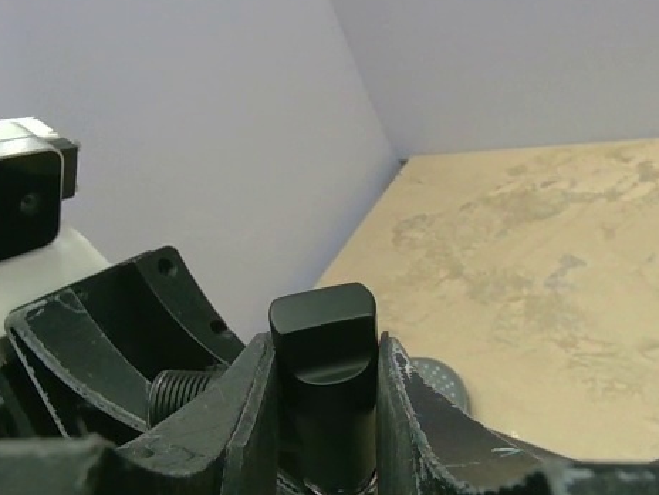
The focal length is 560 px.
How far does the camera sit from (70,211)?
23.88 inches

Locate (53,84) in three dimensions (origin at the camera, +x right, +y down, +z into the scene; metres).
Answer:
(-0.289, -0.170, 0.592)

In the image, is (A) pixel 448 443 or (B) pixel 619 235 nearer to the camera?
(A) pixel 448 443

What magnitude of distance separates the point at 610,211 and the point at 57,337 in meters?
0.668

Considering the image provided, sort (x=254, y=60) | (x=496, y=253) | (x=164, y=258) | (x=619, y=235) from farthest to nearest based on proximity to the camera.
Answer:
(x=254, y=60)
(x=496, y=253)
(x=619, y=235)
(x=164, y=258)

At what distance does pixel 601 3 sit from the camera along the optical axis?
68.5cm

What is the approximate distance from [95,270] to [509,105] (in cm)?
75.3

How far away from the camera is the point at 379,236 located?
85.8cm

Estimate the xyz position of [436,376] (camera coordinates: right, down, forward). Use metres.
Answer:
(0.110, 0.131, 0.564)

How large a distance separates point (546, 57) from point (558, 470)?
827 millimetres

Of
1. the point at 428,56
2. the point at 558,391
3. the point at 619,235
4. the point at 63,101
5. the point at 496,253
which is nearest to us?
the point at 558,391

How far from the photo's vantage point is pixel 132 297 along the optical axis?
210 mm

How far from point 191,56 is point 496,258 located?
45.9 centimetres

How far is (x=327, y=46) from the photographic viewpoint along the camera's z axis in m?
0.890

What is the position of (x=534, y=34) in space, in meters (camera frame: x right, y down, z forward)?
(0.272, -0.281, 0.752)

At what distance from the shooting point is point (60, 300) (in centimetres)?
18.2

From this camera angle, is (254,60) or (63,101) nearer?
(63,101)

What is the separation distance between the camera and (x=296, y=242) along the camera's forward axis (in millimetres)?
851

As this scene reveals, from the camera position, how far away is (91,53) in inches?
24.44

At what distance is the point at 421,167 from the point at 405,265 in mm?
251

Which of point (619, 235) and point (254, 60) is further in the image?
point (254, 60)

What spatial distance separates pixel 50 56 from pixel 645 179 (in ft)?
2.299

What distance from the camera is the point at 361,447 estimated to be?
0.453ft
